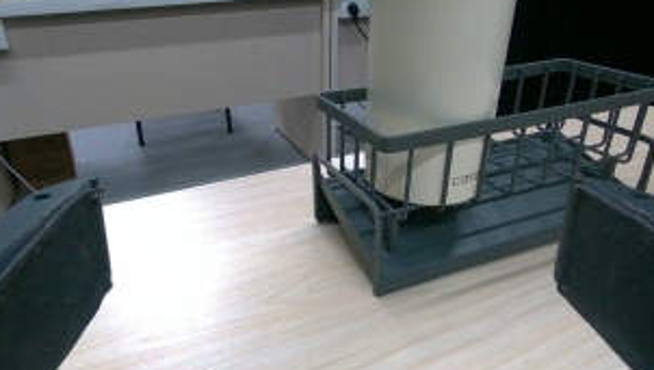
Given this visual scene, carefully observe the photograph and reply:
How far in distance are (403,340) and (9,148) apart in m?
1.709

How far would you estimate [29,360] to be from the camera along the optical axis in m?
0.065

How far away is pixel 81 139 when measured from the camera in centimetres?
213.2

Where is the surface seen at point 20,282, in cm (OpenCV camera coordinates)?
(-4.2, 1.4, 6.2)

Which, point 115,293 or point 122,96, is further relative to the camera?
point 122,96

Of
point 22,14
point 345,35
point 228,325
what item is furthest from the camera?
point 345,35

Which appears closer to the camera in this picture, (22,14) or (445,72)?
(445,72)

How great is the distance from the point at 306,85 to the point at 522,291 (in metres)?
1.445

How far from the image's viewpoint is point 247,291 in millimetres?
295

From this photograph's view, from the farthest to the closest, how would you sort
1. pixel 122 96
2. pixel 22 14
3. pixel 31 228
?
pixel 122 96, pixel 22 14, pixel 31 228

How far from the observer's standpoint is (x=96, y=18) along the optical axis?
4.115 feet

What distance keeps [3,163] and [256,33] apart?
0.952m

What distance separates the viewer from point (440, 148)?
0.274 metres

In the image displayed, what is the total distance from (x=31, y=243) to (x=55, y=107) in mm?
1487

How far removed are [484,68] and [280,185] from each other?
21.7cm

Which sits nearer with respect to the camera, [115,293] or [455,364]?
[455,364]

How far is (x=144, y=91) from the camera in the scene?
141.2cm

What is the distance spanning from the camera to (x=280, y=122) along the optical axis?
220.9 cm

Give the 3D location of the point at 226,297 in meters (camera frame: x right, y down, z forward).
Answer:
(-0.062, 0.069, 0.289)

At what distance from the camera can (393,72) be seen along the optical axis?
0.263m

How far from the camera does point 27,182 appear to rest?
162.4cm

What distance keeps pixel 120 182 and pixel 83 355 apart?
1667 mm

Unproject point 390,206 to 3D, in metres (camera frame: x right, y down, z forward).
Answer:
(0.039, 0.013, 0.298)
